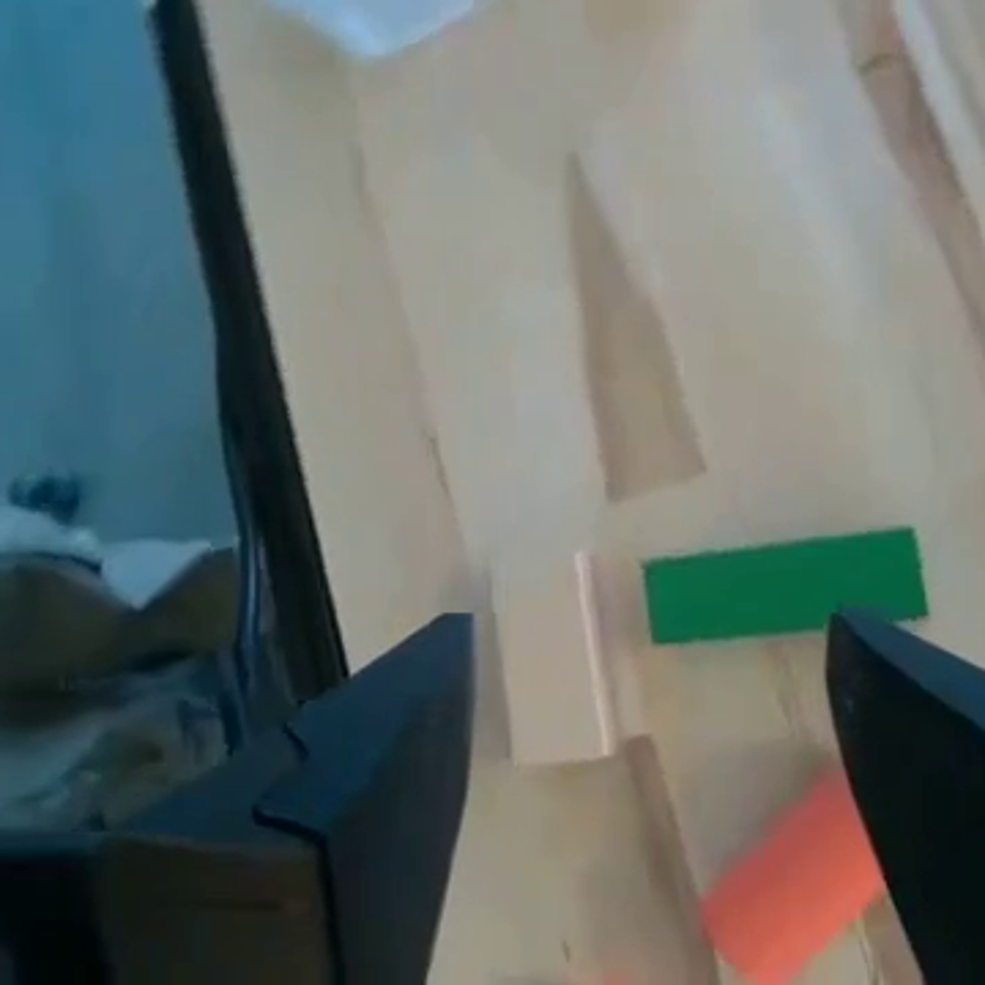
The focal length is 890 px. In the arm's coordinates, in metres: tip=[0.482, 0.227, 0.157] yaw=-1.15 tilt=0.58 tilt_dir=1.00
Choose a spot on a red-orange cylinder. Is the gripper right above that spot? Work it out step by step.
Red-orange cylinder: at (797, 874)
Where the gripper would land: (796, 620)
Gap right in the image ≈ 0.000 m
Gap up in the image ≈ -0.064 m
Image right, in the arm's axes = (cos(yaw), sin(yaw)) = (cos(-1.15), sin(-1.15)) = (0.408, -0.913)
Image up, in the arm's axes = (-sin(yaw), cos(yaw)) = (0.913, 0.408)
Move = gap right · image right + gap up · image up = 0.000 · (0.408, -0.913) + (-0.064) · (0.913, 0.408) = (-0.058, -0.026) m
Goal = tip + move = (0.482, 0.227) + (-0.058, -0.026) = (0.424, 0.201) m
Length of the move = √((-0.058)² + (-0.026)²) = 0.064 m
Lined up (within 0.02 m)? 0.064 ≥ 0.02, so no
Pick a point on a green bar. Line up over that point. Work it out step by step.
Green bar: at (783, 586)
Where the gripper would land: (796, 620)
Gap right in the image ≈ -0.004 m
Gap up in the image ≈ 0.009 m
Image right, in the arm's axes = (cos(yaw), sin(yaw)) = (cos(-1.15), sin(-1.15)) = (0.408, -0.913)
Image up, in the arm's axes = (-sin(yaw), cos(yaw)) = (0.913, 0.408)
Move = gap right · image right + gap up · image up = -0.004 · (0.408, -0.913) + 0.009 · (0.913, 0.408) = (0.007, 0.007) m
Goal = tip + move = (0.482, 0.227) + (0.007, 0.007) = (0.489, 0.234) m
Length of the move = √(0.007² + 0.007²) = 0.010 m
Lined up already (within 0.02 m)? 0.010 < 0.02, so yes
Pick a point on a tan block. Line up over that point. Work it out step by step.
Tan block: at (554, 658)
Where the gripper would land: (796, 620)
Gap right in the image ≈ -0.071 m
Gap up in the image ≈ -0.011 m
Image right, in the arm's axes = (cos(yaw), sin(yaw)) = (cos(-1.15), sin(-1.15)) = (0.408, -0.913)
Image up, in the arm's axes = (-sin(yaw), cos(yaw)) = (0.913, 0.408)
Move = gap right · image right + gap up · image up = -0.071 · (0.408, -0.913) + (-0.011) · (0.913, 0.408) = (-0.039, 0.060) m
Goal = tip + move = (0.482, 0.227) + (-0.039, 0.060) = (0.443, 0.287) m
Length of the move = √((-0.039)² + 0.060²) = 0.072 m
Lined up already (within 0.02 m)? 0.072 ≥ 0.02, so no
